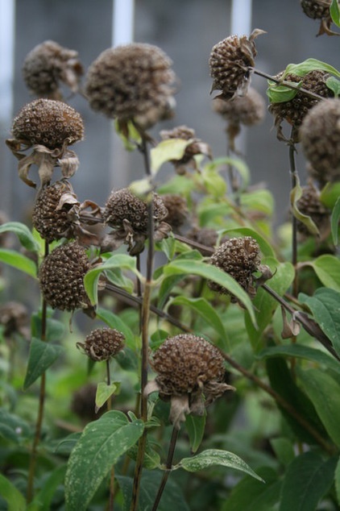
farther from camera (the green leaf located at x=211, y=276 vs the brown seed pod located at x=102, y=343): the brown seed pod
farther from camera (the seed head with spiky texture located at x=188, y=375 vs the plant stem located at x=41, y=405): the plant stem
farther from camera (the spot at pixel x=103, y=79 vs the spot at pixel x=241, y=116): the spot at pixel x=241, y=116
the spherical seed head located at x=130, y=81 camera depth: 35.0 cm
